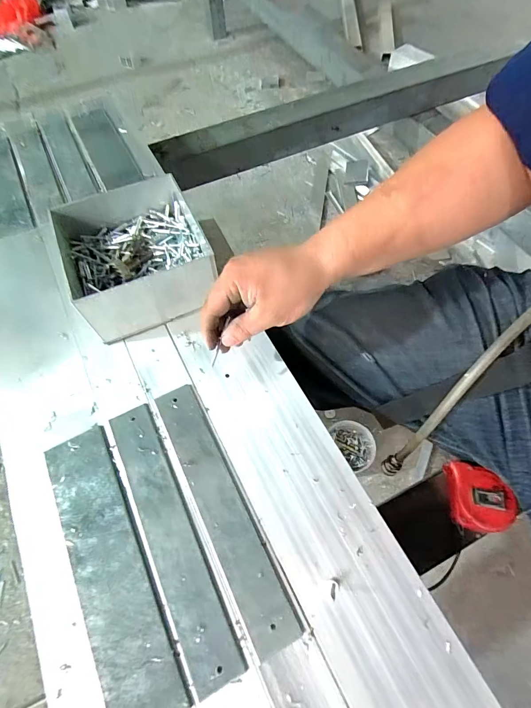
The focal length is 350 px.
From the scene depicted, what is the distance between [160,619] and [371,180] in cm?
147.5

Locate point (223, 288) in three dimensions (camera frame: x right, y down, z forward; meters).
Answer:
(-0.038, -0.059, 0.319)

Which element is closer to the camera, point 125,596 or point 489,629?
point 125,596

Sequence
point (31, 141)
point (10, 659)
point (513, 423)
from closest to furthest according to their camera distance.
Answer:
point (513, 423), point (31, 141), point (10, 659)

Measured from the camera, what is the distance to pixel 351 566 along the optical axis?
1.015 ft

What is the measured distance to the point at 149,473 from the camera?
34.6 centimetres

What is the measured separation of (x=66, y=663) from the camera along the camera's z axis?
283 millimetres

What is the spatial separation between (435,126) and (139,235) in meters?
0.961

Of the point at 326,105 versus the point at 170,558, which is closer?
the point at 170,558

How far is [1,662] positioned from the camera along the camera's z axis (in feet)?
2.335

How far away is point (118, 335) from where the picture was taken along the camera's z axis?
413 millimetres

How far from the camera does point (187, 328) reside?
0.424 m

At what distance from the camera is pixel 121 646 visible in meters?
0.285

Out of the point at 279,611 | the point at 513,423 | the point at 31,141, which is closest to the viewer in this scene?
the point at 279,611

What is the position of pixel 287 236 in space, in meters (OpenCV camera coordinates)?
(0.079, -0.416, 1.250)

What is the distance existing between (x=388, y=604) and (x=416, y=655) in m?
0.038

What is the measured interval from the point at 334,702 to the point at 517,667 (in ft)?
2.310

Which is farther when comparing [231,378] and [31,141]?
[31,141]

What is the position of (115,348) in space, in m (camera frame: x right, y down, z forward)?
(-0.176, -0.006, 0.414)

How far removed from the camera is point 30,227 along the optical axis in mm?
508

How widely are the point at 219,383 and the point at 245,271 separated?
13.6 centimetres

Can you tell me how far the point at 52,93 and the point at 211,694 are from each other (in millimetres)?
2236

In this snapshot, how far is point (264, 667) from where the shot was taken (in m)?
0.278
